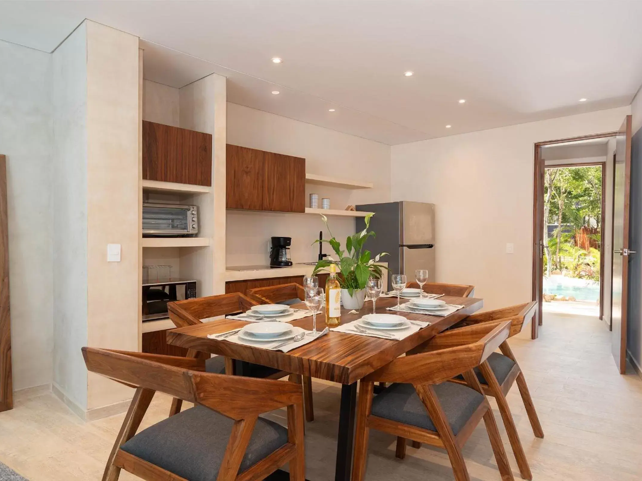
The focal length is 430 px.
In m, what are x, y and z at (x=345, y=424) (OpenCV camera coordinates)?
(0.09, 0.69, 1.60)

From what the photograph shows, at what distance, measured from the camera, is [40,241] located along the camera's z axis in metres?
3.08

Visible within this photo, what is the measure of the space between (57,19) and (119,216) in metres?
1.21

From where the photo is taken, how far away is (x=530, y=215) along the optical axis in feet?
15.8

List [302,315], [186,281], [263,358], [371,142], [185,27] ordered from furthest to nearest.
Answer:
1. [371,142]
2. [186,281]
3. [185,27]
4. [302,315]
5. [263,358]

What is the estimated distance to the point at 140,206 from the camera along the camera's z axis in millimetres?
2898

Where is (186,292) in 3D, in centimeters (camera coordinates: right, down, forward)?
(-104, 40, 335)

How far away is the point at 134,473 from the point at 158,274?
2301 millimetres

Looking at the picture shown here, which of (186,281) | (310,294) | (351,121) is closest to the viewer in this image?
(310,294)

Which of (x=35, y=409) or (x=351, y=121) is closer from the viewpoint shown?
(x=35, y=409)

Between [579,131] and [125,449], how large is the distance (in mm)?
4954

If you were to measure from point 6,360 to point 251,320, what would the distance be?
1.95 meters

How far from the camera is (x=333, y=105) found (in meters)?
4.21

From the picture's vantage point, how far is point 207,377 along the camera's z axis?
112 centimetres

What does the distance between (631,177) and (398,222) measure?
226 centimetres

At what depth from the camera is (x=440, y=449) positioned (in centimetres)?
225

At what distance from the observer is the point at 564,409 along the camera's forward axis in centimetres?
278

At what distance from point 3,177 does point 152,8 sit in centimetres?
153

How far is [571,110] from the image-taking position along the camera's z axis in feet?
14.3

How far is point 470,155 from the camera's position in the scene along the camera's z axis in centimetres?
531

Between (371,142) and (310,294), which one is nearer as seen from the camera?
(310,294)

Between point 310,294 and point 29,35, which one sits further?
point 29,35

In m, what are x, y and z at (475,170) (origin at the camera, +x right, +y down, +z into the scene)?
(1.92, -0.87, 5.27)
